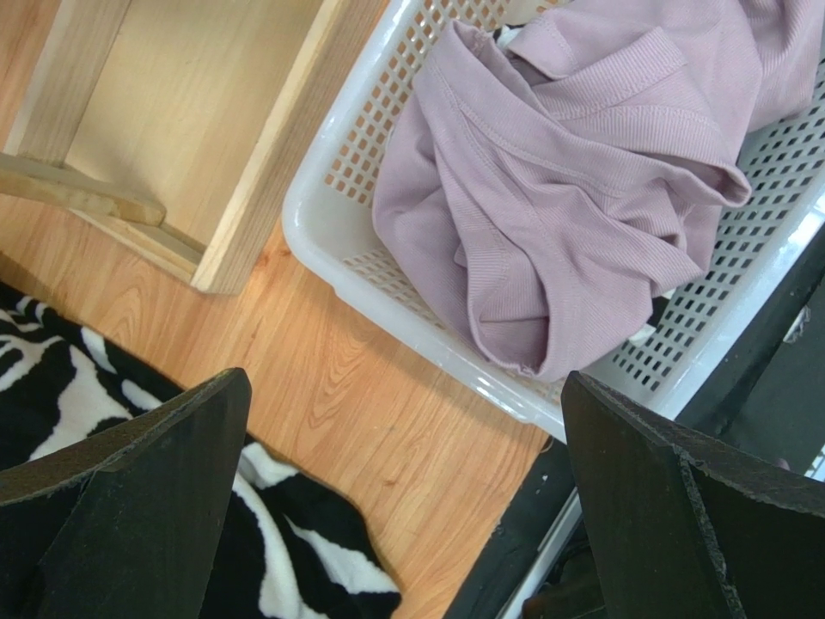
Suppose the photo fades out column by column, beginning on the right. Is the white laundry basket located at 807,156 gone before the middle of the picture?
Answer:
yes
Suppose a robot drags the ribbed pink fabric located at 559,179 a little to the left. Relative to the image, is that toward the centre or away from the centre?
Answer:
toward the centre
